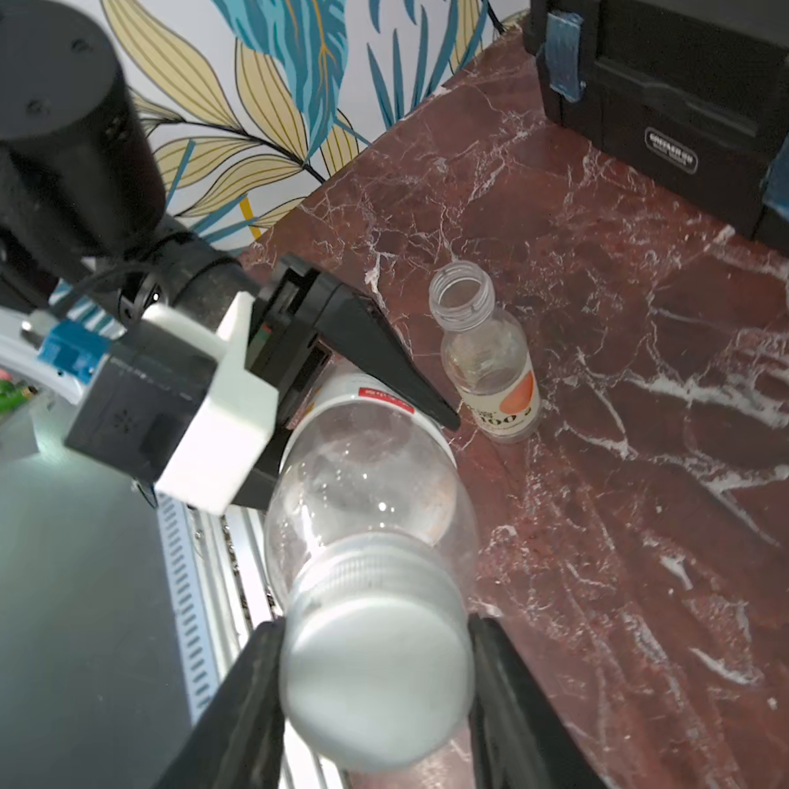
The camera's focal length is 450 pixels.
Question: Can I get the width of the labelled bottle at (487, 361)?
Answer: 6.1cm.

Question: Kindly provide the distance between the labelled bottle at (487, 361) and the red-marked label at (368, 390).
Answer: 16.5cm.

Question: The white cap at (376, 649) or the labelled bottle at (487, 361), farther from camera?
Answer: The labelled bottle.

